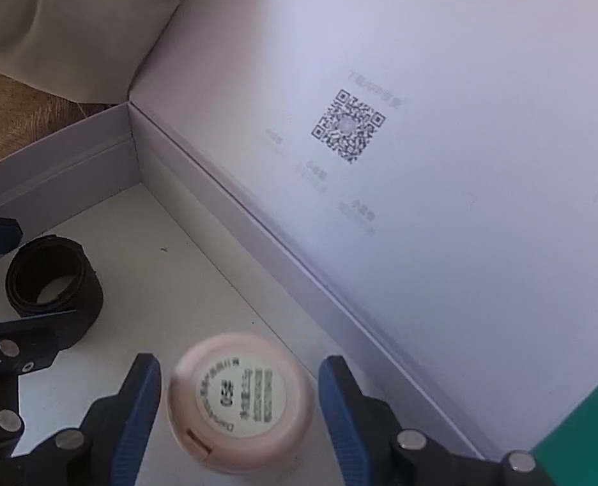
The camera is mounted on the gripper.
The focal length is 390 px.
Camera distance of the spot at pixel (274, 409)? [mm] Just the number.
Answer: 94
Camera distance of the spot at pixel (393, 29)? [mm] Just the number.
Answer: 113
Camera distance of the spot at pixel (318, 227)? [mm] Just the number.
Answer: 126
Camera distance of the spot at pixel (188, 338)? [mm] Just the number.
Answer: 161
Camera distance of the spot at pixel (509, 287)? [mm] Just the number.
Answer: 98
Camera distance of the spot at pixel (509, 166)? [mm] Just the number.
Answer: 98
